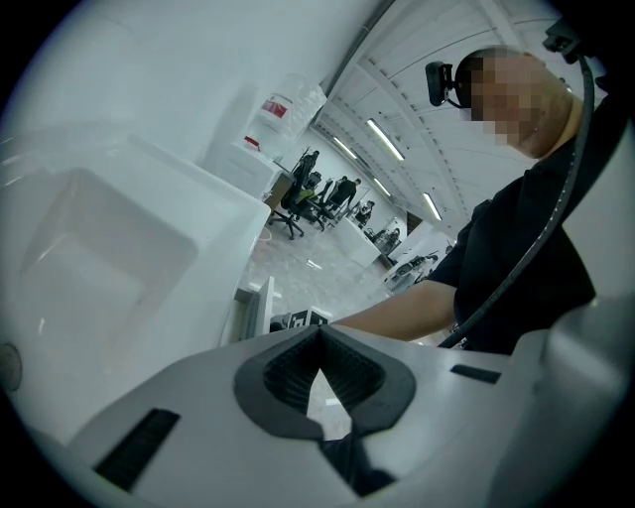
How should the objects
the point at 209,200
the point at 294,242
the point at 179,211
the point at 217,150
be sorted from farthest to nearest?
the point at 294,242 > the point at 217,150 > the point at 209,200 > the point at 179,211

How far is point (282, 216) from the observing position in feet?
7.71

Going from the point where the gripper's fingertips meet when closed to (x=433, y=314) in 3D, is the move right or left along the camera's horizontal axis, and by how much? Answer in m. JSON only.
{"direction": "right", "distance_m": 0.207}

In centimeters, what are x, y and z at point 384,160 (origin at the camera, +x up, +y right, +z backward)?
(306.0, 216.6, -419.4)

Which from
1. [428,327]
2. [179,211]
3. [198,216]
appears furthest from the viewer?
[428,327]

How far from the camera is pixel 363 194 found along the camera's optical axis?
4736mm

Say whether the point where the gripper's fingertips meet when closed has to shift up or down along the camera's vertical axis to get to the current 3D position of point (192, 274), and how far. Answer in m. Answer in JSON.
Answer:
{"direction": "up", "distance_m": 0.031}

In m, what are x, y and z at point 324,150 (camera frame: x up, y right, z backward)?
(3.427, 0.241, -4.379)

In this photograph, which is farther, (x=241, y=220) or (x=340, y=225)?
(x=340, y=225)

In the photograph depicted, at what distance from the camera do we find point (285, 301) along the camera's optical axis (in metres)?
1.30

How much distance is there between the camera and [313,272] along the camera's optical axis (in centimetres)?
200.2

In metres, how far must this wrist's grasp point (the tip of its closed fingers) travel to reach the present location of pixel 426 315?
0.24

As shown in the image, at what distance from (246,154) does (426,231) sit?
5658 millimetres

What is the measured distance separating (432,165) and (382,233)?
101.55 inches

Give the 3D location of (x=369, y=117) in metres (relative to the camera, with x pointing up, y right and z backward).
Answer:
(3.231, 1.224, -2.722)

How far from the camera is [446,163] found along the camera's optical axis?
2188mm

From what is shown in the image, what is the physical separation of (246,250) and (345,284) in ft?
7.54

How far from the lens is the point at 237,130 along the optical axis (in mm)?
822

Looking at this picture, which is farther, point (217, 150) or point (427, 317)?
point (217, 150)

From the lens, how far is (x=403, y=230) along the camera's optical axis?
490.1 centimetres

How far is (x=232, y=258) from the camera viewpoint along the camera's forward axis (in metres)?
0.19

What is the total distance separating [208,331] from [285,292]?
1.33m

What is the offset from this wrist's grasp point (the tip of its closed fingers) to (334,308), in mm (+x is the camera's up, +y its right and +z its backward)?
(-577, 194, -1593)

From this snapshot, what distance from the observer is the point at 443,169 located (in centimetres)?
229.5

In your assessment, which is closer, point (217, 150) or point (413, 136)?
point (217, 150)

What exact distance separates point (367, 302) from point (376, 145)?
395.0cm

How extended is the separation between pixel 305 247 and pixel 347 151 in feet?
13.37
